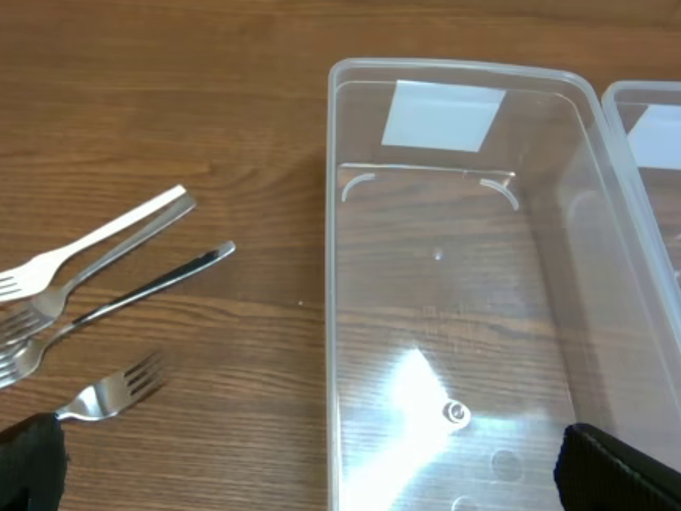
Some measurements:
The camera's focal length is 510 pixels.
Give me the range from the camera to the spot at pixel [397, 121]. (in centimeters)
Approximately 39.0 cm

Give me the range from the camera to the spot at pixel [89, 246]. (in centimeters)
Approximately 36.3 cm

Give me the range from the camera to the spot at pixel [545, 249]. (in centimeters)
Approximately 40.4 cm

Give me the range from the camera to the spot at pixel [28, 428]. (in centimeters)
Approximately 8.2 cm

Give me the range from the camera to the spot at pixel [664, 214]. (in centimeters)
Approximately 43.6 cm

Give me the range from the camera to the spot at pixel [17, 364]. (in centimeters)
Approximately 31.4 cm

